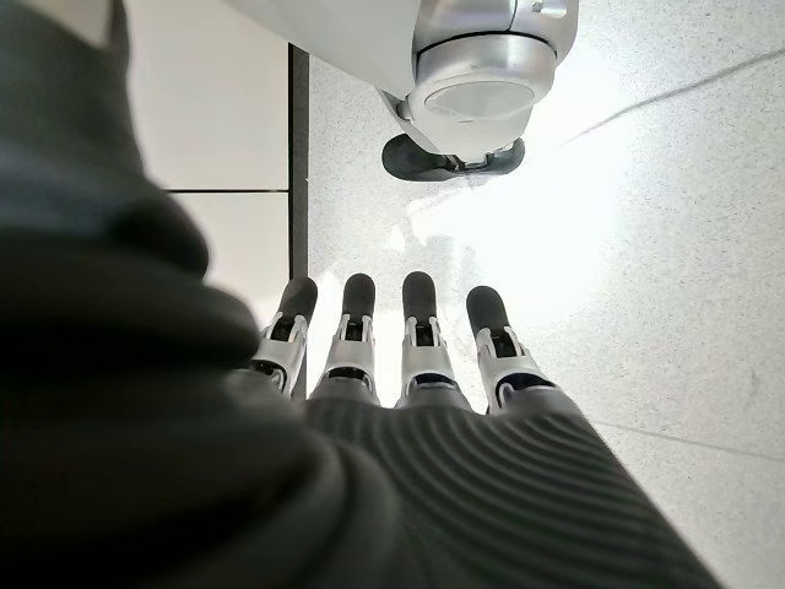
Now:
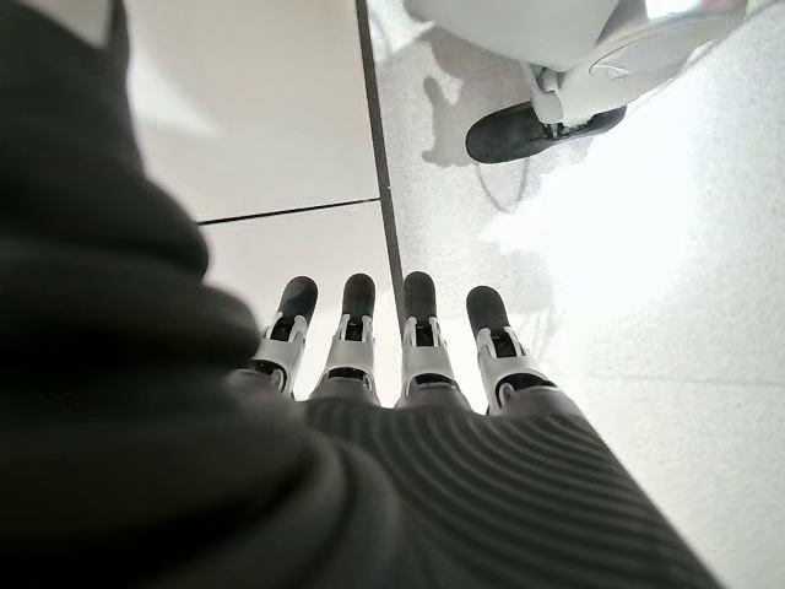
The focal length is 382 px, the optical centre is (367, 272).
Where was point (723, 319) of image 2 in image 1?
[569, 355]
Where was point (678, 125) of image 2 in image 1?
[563, 179]
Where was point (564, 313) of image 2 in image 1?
[444, 329]
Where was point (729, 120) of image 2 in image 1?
[604, 183]
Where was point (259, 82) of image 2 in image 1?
[154, 49]
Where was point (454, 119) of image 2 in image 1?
[376, 128]
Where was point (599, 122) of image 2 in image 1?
[497, 163]
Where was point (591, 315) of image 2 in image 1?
[466, 335]
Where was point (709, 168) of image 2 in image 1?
[581, 222]
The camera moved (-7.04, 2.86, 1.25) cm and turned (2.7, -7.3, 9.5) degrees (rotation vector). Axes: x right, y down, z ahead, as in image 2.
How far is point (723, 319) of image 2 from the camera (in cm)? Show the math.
In image 1: (569, 355)
Lens distortion: too large to triangulate
Estimated depth ≈ 48.3 cm
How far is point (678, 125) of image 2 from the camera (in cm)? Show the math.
In image 1: (563, 179)
Lens distortion: too large to triangulate
Estimated depth ≈ 46.8 cm
